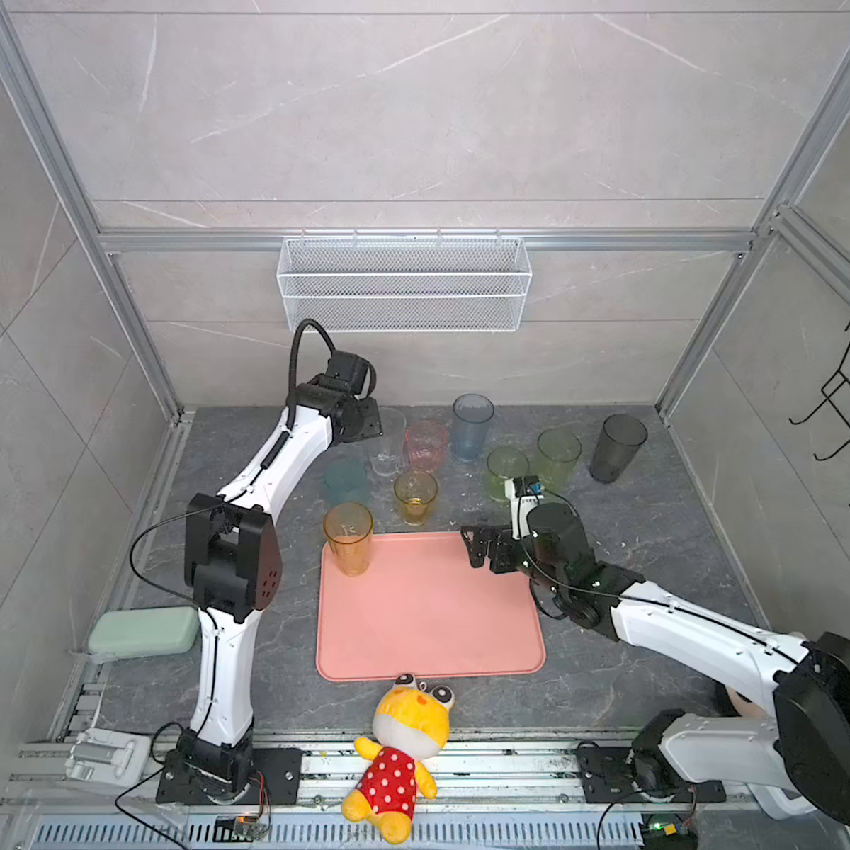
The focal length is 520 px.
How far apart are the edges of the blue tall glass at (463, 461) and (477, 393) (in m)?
0.153
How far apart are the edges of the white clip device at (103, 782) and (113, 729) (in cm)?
6.6
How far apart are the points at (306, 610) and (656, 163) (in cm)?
96.3
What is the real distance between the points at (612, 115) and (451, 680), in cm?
92.6
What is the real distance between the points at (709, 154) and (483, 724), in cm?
98.9
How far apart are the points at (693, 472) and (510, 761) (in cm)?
77.1
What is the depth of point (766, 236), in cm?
92.5
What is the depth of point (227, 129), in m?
0.814
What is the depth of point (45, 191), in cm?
83.8
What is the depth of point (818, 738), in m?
0.412
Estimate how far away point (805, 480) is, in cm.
87.6
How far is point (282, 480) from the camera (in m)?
0.608
